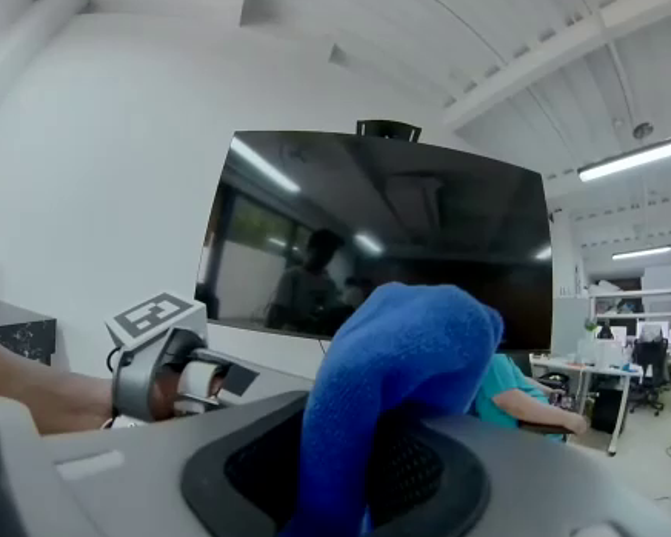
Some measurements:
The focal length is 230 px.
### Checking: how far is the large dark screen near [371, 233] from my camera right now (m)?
Maybe 0.703 meters.

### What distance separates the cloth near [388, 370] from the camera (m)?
The camera is 0.075 meters from the cloth near [388, 370].

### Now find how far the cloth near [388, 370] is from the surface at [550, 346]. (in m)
Looks like 0.941 meters.

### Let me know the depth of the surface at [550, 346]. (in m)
Roughly 0.611 meters from the viewpoint.

